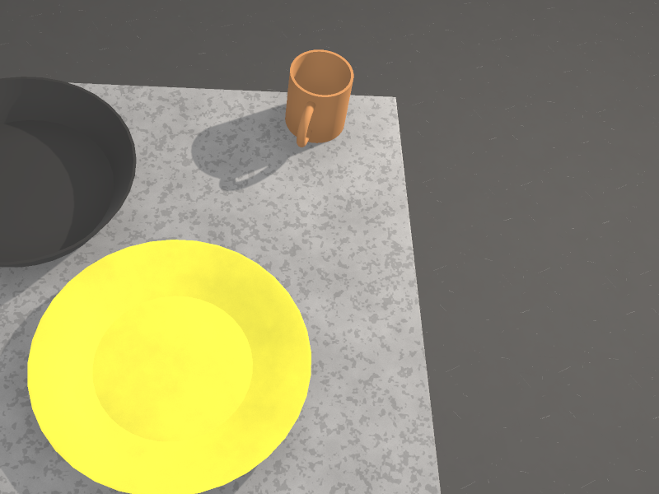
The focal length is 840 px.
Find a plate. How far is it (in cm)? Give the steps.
Position in the image: (169, 368)
Edge pixels: (28, 366), (310, 366)
Size in the image = 310 - 28 = 282 px
Actual size ≈ 25.9 cm
Depth = focal length · actual size / size in the image = 840 · 25.9 / 282 = 77.1 cm
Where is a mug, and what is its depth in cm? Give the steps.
Position in the image: (315, 108)
Edge pixels: (314, 142), (324, 50)
Size in the image = √((324 - 314)² + (142 - 50)²) = 93 px
Actual size ≈ 10.3 cm
Depth = focal length · actual size / size in the image = 840 · 10.3 / 93 = 93.0 cm
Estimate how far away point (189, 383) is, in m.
0.795
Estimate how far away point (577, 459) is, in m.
1.662
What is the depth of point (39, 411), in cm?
74.6
